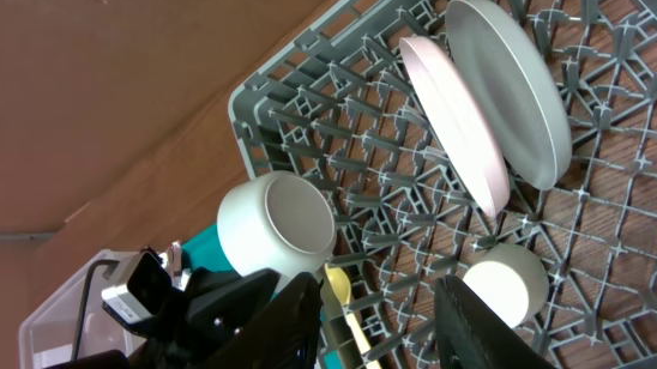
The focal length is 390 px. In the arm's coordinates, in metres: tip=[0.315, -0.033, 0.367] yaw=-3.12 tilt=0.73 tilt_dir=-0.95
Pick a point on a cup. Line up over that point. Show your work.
Cup: at (276, 230)
Going straight down, the gripper lands at: (530, 232)
Offset right in the image ≈ -0.187 m
Offset up in the image ≈ 0.005 m
Image right, in the arm's axes = (cos(yaw), sin(yaw)) = (cos(-3.12), sin(-3.12)) = (-1.000, -0.022)
Image up, in the arm's axes = (-sin(yaw), cos(yaw)) = (0.022, -1.000)
Move = offset right · image right + offset up · image up = -0.187 · (-1.000, -0.022) + 0.005 · (0.022, -1.000) = (0.187, -0.001) m
Goal = tip + move = (0.315, -0.033) + (0.187, -0.001) = (0.502, -0.034) m
Distance to move = √(0.187² + (-0.001)²) = 0.187 m
Lined up before the move (within 0.02 m)? 0.187 ≥ 0.02, so no
